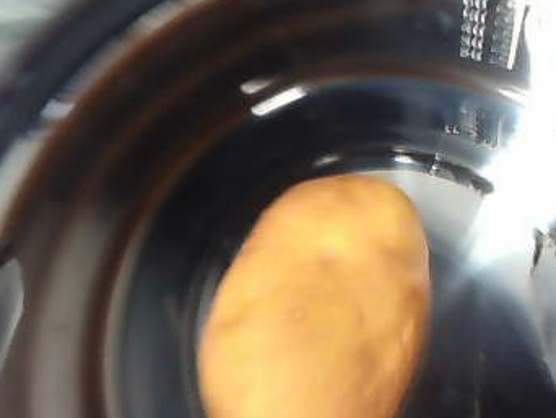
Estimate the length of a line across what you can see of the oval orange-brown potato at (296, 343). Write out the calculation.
Actual span ≈ 6.5 cm
Endpoints: (199, 343), (423, 343)
Apparent span = 423 - 199 = 224 px
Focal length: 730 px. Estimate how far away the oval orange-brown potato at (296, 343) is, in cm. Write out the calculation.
Depth = focal length · actual span / apparent span = 730 · 6.5 / 224 = 21.2 cm
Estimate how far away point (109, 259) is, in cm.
25.3
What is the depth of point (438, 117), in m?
0.264
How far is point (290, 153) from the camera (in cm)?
28.5
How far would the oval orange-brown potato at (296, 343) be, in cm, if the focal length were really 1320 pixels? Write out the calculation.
Depth = focal length · actual span / apparent span = 1320 · 6.5 / 224 = 38.3 cm
